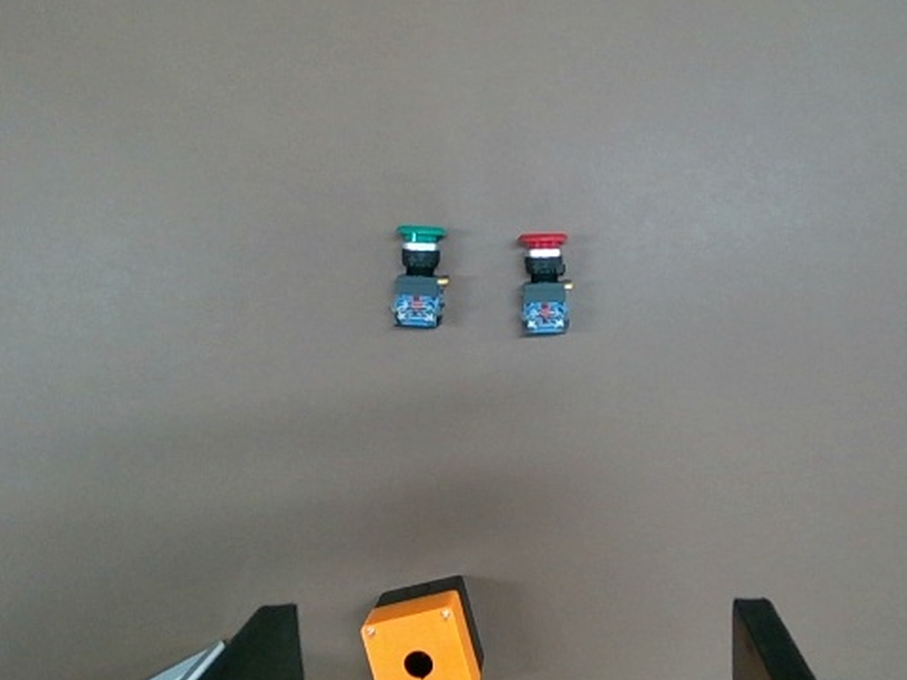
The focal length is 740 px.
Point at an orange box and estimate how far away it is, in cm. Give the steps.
Pixel: (420, 633)
Opposite edges: (369, 662), (476, 636)
Apparent size = √((476 − 369)² + (662 − 636)²) = 110 px
Actual size ≈ 8.2 cm
Depth = focal length × actual size / apparent size = 740 × 8.2 / 110 = 55.2 cm
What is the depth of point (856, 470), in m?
0.605
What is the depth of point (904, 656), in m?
0.620
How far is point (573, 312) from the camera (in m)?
0.594
